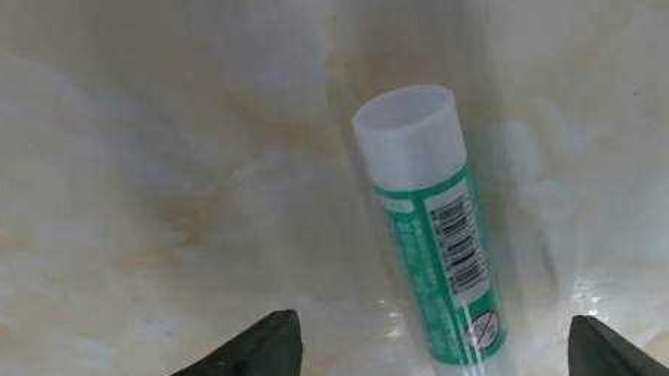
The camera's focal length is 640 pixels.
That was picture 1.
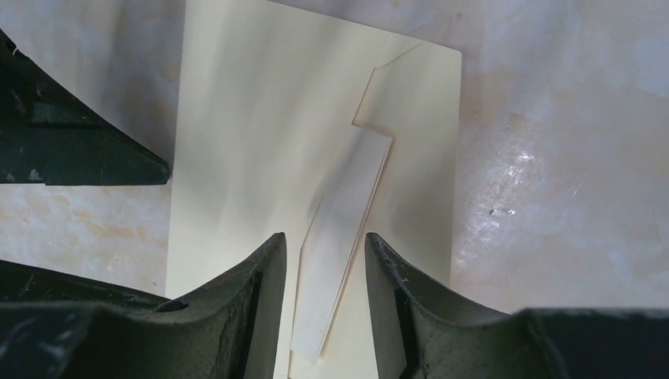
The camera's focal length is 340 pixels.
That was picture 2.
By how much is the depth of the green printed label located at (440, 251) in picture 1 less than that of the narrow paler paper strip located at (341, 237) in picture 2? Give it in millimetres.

46 mm

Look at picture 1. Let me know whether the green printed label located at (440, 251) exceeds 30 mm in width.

no

